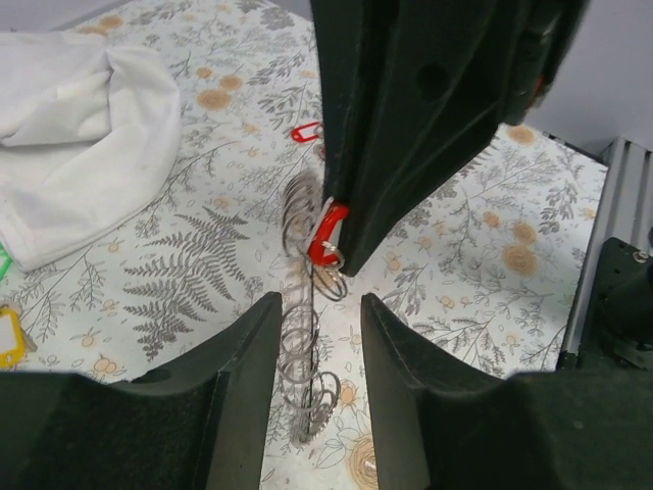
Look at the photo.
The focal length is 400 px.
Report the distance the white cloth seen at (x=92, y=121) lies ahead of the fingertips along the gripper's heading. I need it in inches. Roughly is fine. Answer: 11 inches.
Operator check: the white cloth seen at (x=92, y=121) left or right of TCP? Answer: Left.
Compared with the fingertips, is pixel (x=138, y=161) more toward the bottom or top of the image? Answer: Top.
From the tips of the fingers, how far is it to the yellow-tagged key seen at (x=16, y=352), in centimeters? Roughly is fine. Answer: 29 centimeters.
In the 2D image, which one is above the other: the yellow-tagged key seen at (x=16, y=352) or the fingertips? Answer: The fingertips.
